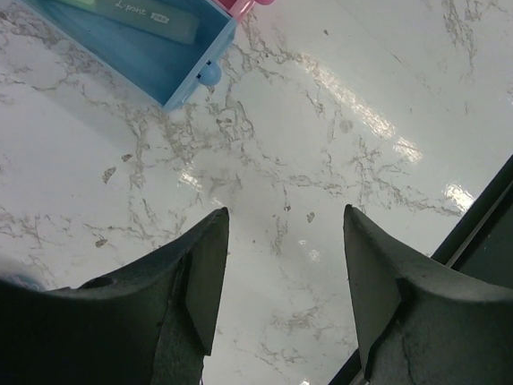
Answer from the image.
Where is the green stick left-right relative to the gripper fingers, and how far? Left by 5.0 inches.
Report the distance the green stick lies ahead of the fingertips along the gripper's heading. About 7.1 inches.
